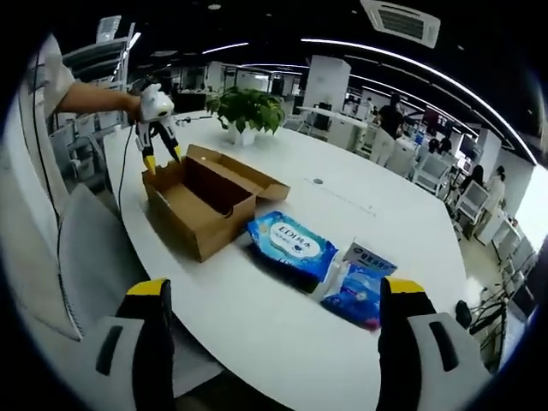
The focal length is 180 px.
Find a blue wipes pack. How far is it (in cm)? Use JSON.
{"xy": [288, 243], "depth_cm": 33.7}
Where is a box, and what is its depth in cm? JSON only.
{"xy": [208, 192], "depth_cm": 46.9}
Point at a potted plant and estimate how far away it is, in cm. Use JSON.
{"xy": [246, 111], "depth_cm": 72.3}
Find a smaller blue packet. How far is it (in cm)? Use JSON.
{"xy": [356, 303], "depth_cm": 24.4}
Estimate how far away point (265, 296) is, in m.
0.286
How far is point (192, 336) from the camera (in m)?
0.206
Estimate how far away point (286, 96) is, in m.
5.278
